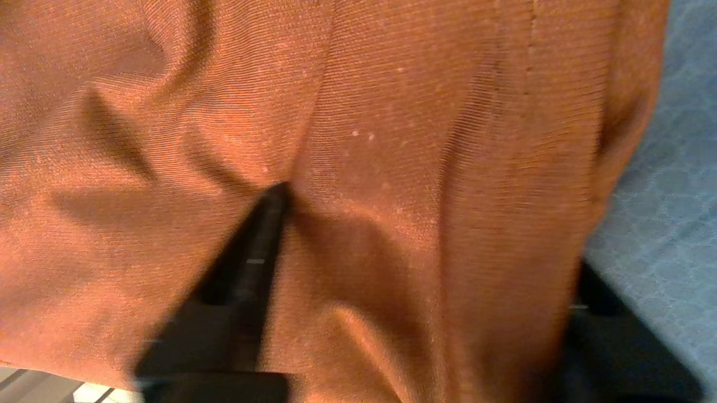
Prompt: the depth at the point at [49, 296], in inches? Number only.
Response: 5.1

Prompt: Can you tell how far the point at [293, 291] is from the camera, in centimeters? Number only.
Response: 10.9

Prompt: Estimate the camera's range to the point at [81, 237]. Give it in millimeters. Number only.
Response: 120

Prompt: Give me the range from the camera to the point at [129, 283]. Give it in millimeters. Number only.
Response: 123

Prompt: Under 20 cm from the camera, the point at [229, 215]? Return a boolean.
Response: True

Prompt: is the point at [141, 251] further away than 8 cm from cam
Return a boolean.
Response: True

